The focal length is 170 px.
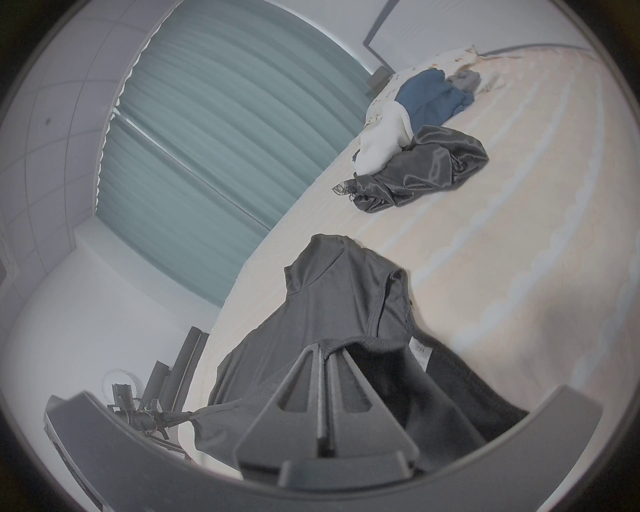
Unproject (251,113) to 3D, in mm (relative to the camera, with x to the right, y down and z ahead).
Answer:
(-574, -1199, 1137)

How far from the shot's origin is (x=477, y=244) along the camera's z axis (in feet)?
0.415

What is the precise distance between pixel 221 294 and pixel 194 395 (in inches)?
76.37

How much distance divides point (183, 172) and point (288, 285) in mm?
1840

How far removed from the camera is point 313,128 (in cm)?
125.8

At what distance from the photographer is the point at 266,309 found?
17.19 inches

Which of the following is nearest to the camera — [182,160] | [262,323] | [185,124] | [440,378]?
[440,378]

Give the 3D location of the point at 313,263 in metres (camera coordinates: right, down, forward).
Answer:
(-0.013, 0.016, 0.354)

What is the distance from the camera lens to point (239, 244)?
1840 mm

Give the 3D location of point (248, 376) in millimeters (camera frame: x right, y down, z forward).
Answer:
(-145, 246, 292)

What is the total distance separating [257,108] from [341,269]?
5.286 feet

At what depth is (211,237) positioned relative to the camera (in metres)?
1.766

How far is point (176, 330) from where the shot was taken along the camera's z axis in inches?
69.92

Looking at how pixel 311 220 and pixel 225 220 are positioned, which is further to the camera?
pixel 225 220

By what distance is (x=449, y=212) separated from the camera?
17.1 centimetres

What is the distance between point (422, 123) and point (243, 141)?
151.6 cm

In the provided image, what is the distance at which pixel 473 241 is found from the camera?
0.431 ft

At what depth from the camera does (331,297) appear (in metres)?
0.248

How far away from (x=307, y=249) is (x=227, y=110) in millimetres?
1606

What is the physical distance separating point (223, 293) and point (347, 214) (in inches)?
95.50

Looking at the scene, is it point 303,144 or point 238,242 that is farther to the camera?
point 238,242

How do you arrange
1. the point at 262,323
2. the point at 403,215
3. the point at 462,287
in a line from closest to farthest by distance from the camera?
the point at 462,287, the point at 403,215, the point at 262,323
